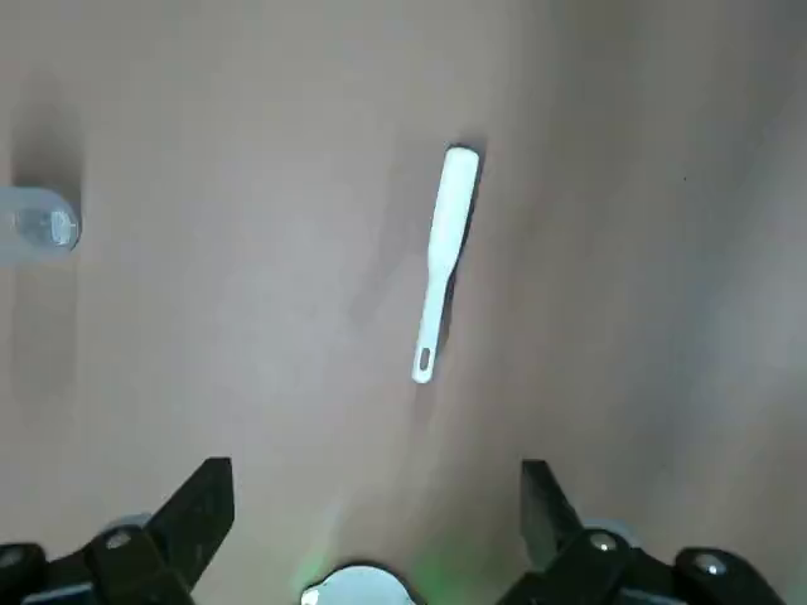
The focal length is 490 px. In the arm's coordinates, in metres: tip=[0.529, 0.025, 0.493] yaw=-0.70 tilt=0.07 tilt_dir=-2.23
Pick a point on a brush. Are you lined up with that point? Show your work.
Brush: pixel (438, 260)
Spot straight below the gripper: (404, 276)
Offset right in the image ~ 0.040 m
Offset up in the image ~ 0.025 m
Image right, in the arm's axes = (cos(yaw), sin(yaw)) = (cos(-0.70), sin(-0.70)) = (0.765, -0.644)
Image up, in the arm's axes = (-sin(yaw), cos(yaw)) = (0.644, 0.765)
Move = offset right * image right + offset up * image up = 0.040 * (0.765, -0.644) + 0.025 * (0.644, 0.765) = (0.047, -0.007) m
Target = tip + move = (0.529, 0.025) + (0.047, -0.007) = (0.576, 0.018) m
Length of the move = sqrt(0.047**2 + (-0.007)**2) = 0.048 m
Lined up (within 0.02 m)? 0.048 >= 0.02, so no
